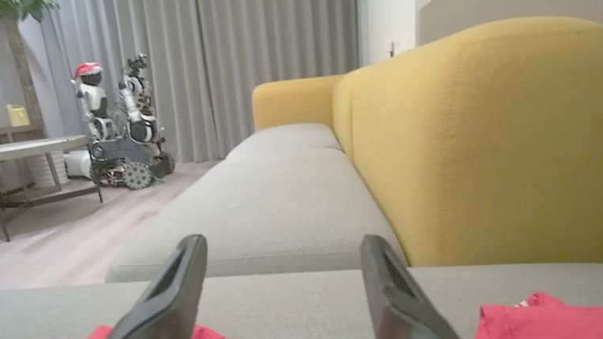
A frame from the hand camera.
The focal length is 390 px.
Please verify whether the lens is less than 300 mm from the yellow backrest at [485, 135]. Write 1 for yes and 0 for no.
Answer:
0
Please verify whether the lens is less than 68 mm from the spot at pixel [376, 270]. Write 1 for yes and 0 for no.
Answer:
0
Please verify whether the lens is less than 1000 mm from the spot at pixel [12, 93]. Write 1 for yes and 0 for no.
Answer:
0
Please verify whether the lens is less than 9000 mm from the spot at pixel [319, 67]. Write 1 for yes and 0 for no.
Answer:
1
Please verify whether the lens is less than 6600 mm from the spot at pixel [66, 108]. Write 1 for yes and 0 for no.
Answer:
1
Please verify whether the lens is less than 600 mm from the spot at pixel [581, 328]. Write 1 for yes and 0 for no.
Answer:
1
